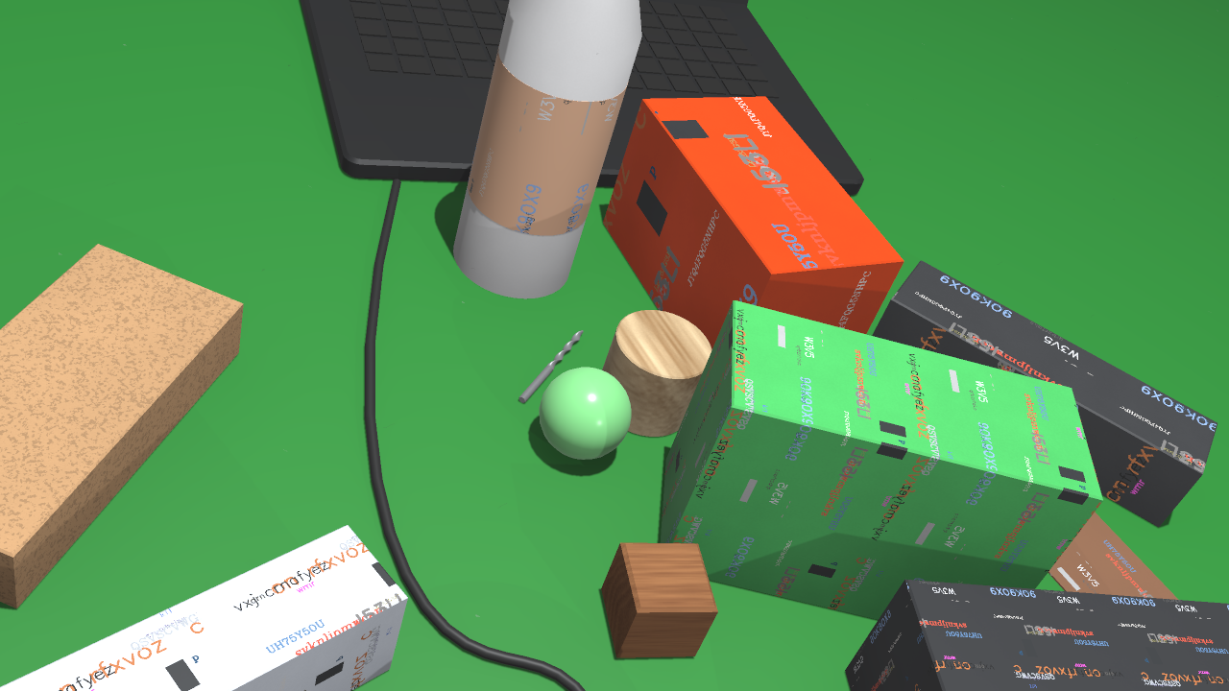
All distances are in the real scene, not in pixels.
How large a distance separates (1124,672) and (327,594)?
0.939 ft

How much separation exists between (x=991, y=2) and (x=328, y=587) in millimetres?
844

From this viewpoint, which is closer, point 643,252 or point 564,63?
point 564,63

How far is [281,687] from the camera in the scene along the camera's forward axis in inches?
16.33

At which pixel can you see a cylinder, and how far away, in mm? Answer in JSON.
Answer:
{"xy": [657, 368], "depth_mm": 563}

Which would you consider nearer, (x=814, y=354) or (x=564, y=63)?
(x=814, y=354)

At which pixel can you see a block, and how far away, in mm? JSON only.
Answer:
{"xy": [658, 600], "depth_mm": 477}

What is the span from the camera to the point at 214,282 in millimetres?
586

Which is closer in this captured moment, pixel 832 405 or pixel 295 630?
pixel 295 630

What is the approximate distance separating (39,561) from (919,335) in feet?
1.352

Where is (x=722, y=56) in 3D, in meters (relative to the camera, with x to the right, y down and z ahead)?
(0.071, -0.190, 0.849)

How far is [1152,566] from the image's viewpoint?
61.0 cm

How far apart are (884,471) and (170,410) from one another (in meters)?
0.277

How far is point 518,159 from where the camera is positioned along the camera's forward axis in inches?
22.92

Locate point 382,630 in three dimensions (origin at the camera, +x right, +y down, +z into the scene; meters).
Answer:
(-0.079, 0.097, 0.438)

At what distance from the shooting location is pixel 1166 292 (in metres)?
0.799

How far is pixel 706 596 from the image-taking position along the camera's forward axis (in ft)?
1.588

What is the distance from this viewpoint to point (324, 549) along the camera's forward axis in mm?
440

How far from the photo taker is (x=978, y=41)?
1.006 m
